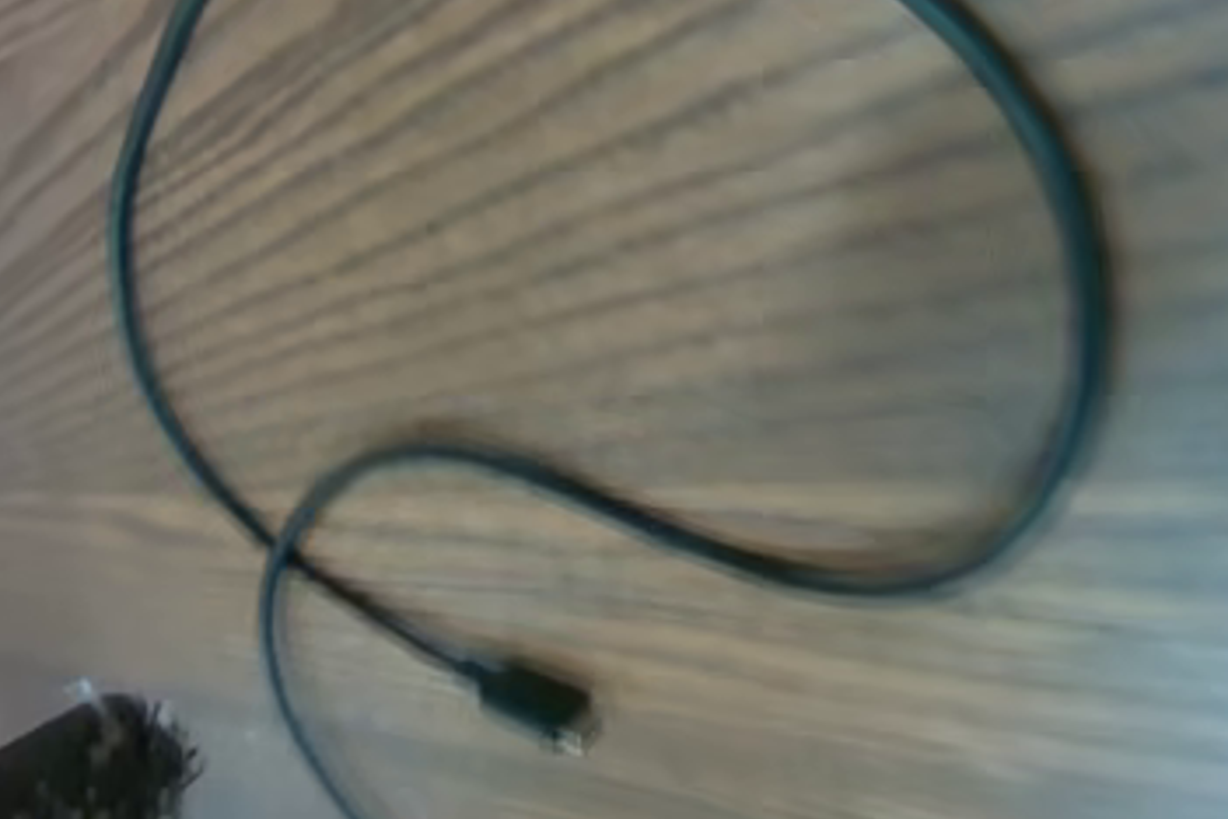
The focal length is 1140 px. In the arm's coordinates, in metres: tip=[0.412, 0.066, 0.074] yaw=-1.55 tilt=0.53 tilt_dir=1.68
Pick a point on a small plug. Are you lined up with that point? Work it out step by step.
Small plug: at (526, 691)
Going straight down, the gripper lands at: (1054, 368)
Gap right in the picture ≈ -0.106 m
Gap up in the picture ≈ -0.109 m
Picture right, in the arm's axes = (cos(yaw), sin(yaw)) = (cos(-1.55), sin(-1.55)) = (0.021, -1.000)
Picture up, in the arm's axes = (-sin(yaw), cos(yaw)) = (1.000, 0.021)
Move = gap right × picture right + gap up × picture up = -0.106 × (0.021, -1.000) + (-0.109) × (1.000, 0.021) = (-0.111, 0.104) m
Target = tip + move = (0.412, 0.066) + (-0.111, 0.104) = (0.301, 0.170) m
Distance to move = √((-0.111)² + 0.104²) = 0.152 m
Lined up (within 0.02 m)? 0.152 ≥ 0.02, so no
